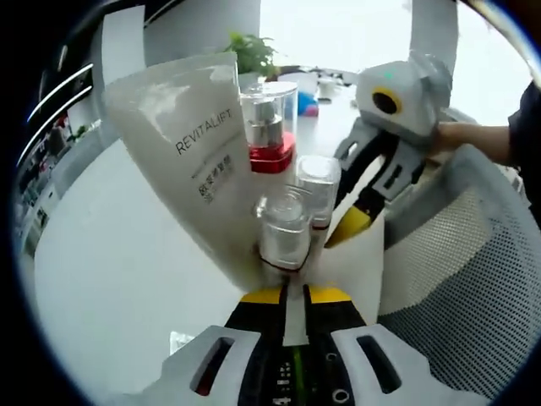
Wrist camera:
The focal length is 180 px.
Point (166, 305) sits 0.143 metres from the camera.
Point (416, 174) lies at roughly 0.126 metres from the camera.
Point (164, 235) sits 0.207 metres from the camera.
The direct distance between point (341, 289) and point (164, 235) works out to 0.239 metres.
